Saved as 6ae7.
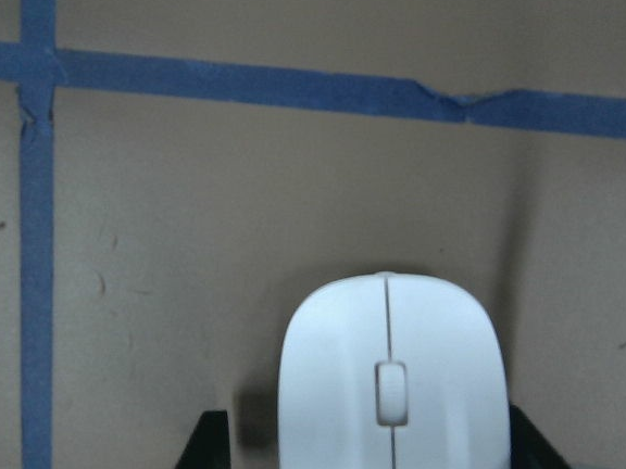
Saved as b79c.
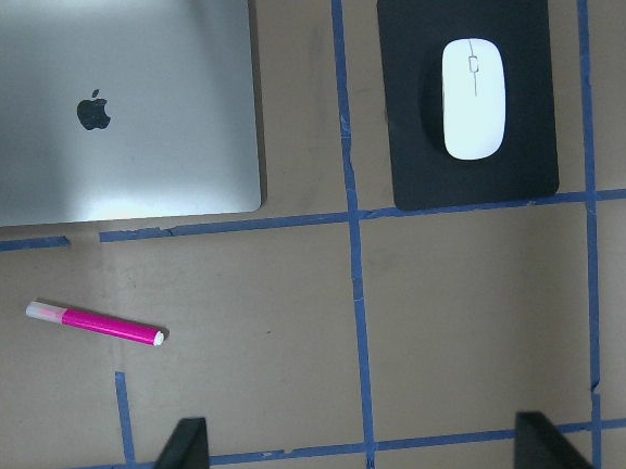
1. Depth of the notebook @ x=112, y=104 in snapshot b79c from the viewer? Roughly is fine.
0.48 metres
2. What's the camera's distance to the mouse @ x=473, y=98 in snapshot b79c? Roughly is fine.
0.47 metres
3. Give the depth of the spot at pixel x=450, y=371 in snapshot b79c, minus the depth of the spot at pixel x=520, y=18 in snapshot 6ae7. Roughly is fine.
0.38 metres
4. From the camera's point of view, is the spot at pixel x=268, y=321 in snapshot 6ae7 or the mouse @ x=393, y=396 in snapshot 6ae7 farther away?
the spot at pixel x=268, y=321 in snapshot 6ae7
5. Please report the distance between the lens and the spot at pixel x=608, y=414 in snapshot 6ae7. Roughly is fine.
0.14 metres
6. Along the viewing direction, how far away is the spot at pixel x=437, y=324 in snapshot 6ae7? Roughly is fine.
0.12 metres
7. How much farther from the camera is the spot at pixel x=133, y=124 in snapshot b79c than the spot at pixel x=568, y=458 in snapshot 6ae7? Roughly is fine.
0.34 metres
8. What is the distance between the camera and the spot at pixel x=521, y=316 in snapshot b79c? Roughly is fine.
0.51 metres
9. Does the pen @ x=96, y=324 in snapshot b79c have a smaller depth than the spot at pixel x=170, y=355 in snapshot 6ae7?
no
